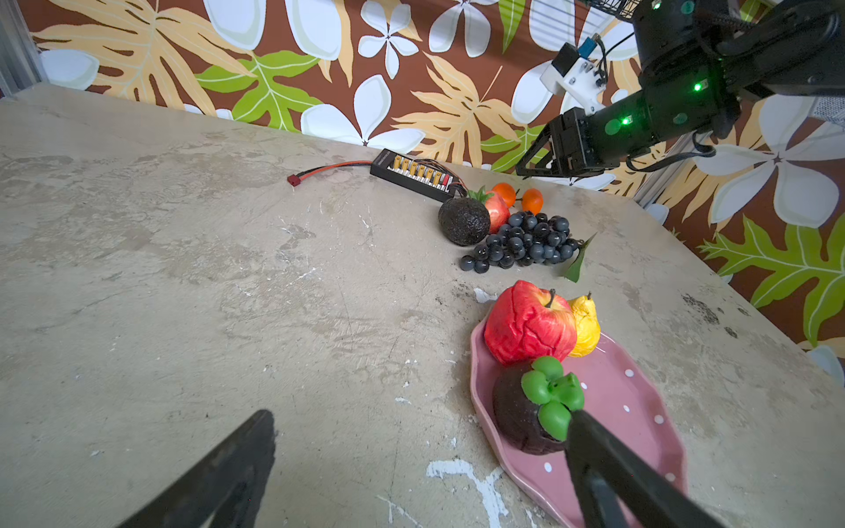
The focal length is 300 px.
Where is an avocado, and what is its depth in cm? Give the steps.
Position in the image: (464, 217)
Opposite edges: (439, 221), (490, 221)
Apparent size = 490 - 439 = 51 px
Real size ~ 6.5 cm
Distance = focal length * real size / apparent size = 300 * 6.5 / 51 = 38.2 cm
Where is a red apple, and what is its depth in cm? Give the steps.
Position in the image: (529, 328)
Opposite edges: (486, 325), (574, 317)
Apparent size = sqrt((574 - 486)**2 + (325 - 317)**2) = 88 px
Real size ~ 7.1 cm
Distance = focal length * real size / apparent size = 300 * 7.1 / 88 = 24.2 cm
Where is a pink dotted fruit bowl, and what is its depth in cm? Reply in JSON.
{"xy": [623, 402], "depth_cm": 28.6}
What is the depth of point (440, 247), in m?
0.391
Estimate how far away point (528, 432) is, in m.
0.200
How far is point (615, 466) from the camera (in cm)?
7.3
